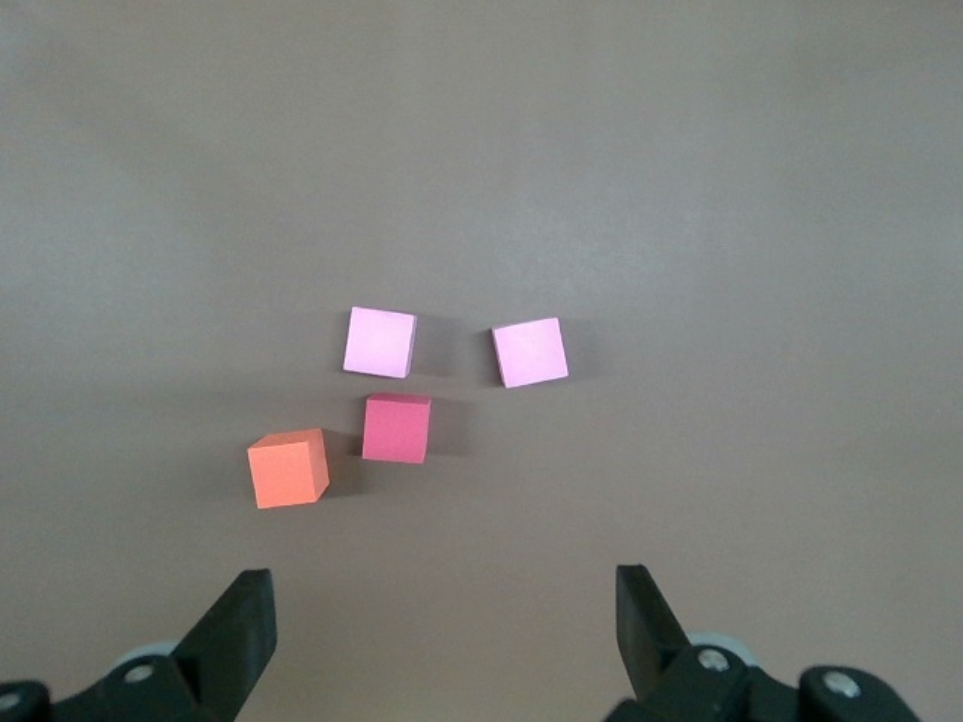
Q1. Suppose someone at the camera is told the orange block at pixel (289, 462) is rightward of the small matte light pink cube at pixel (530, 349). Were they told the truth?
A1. no

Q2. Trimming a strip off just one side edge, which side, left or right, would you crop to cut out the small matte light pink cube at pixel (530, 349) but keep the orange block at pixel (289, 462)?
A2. right

